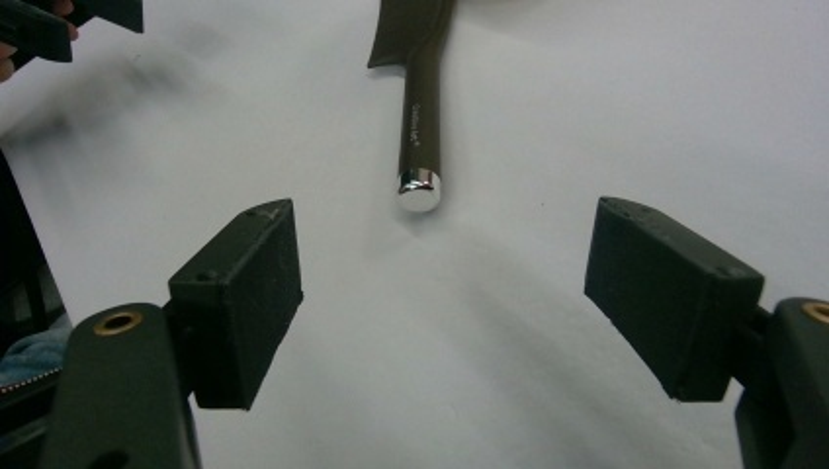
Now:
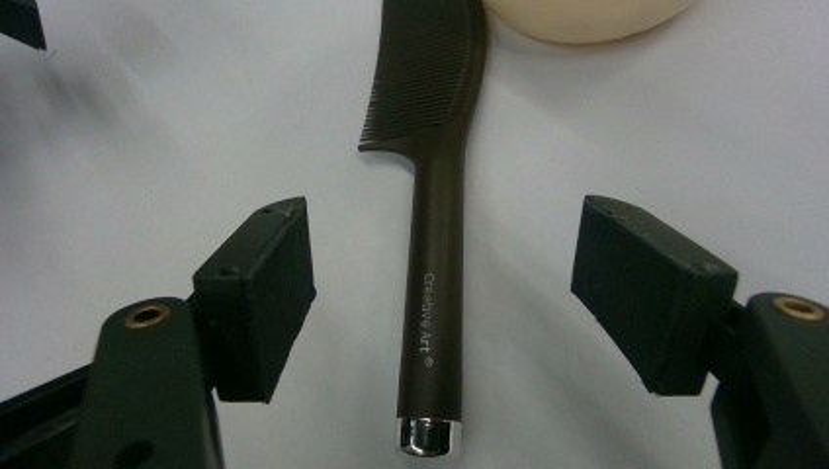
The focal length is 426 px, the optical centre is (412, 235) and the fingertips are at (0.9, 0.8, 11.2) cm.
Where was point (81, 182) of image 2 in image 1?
[161, 126]
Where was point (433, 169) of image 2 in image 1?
[417, 62]
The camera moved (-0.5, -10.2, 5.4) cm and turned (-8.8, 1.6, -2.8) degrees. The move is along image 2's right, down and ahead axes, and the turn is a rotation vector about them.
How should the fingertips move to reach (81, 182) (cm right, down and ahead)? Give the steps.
Same point in image 1: (161, 126)
Lens distortion: small
Without the rotation = (161, 126) rotated by (8.8, -1.6, 2.8) degrees = (138, 36)
Shift in y = 36 − 182 = -146 px
Pixels from centre = 36 − 235 = -199 px
Depth = (focal length × move down − pixels from centre × move ahead) ÷ shift = (426 × (-10.2) − (-199) × 5.4) ÷ (-146) = (-4345.2 − (-1074.6)) ÷ (-146) = -3270.6 ÷ (-146) = 22.4 cm
Right of the camera ≈ -17.6 cm
Down from the camera ≈ -2.8 cm
From the fingertips = (right, down, depth) − fingertips = (-17.6, -2.8, 22.4) − (0.9, 0.8, 11.2) = (-18.5, -3.6, 11.2) cm
Between the fingers? no
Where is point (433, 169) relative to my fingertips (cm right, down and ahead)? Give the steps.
Same point in image 1: (417, 62)
Lens distortion: small
Without the rotation = (417, 62) rotated by (8.8, -1.6, 2.8) degrees = (416, -20)
Shift in y = -20 − 169 = -189 px
Pixels from centre = -20 − 235 = -255 px
Depth = (focal length × move down − pixels from centre × move ahead) ÷ shift = (426 × (-10.2) − (-255) × 5.4) ÷ (-189) = (-4345.2 − (-1377)) ÷ (-189) = -2968.2 ÷ (-189) = 15.7 cm
Right of the camera = (x − centre x) × depth ÷ focal length = (433 − 412) × 15.7 ÷ 426 = 0.8 cm
Down from the camera = (y − centre y) × depth ÷ focal length = (169 − 235) × 15.7 ÷ 426 = -2.4 cm
From the fingertips = (right, down, depth) − fingertips = (0.8, -2.4, 15.7) − (0.9, 0.8, 11.2) = (-0.1, -3.2, 4.5) cm
Between the fingers? no
